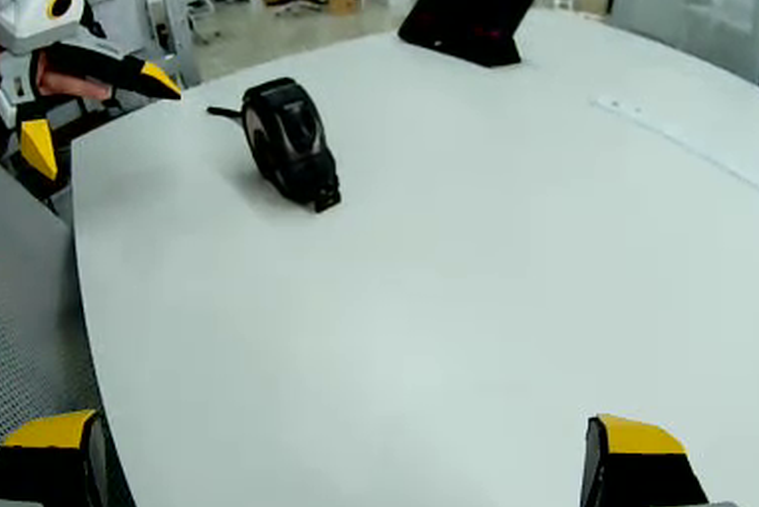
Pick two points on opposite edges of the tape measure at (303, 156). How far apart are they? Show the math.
Real size ≈ 11.2 cm
Edges: (248, 90), (340, 200)
Size in pixels = sqrt((340 - 248)^2 + (200 - 90)^2) = 143 px
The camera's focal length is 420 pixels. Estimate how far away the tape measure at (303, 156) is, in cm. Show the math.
Distance = focal length * real size / size in pixels = 420 * 11.2 / 143 = 32.9 cm
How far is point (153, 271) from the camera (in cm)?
28.0
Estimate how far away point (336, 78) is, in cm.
55.1
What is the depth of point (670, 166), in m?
0.32
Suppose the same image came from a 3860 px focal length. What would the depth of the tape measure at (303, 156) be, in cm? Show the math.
Distance = focal length * real size / size in pixels = 3860 * 11.2 / 143 = 302.3 cm
